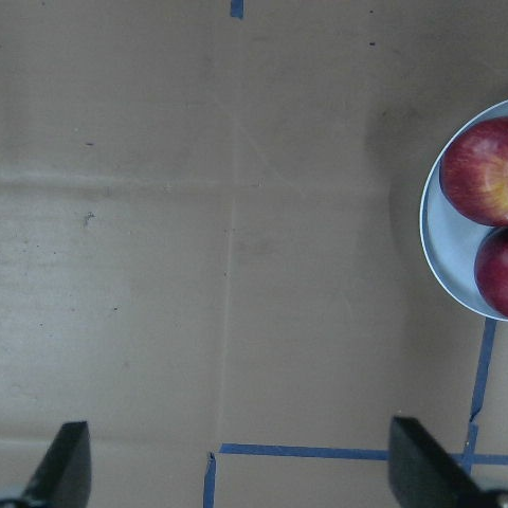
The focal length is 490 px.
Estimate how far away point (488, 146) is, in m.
0.337
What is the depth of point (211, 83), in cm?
39.1
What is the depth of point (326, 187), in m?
0.406
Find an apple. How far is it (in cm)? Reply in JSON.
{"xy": [488, 164], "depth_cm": 33.6}
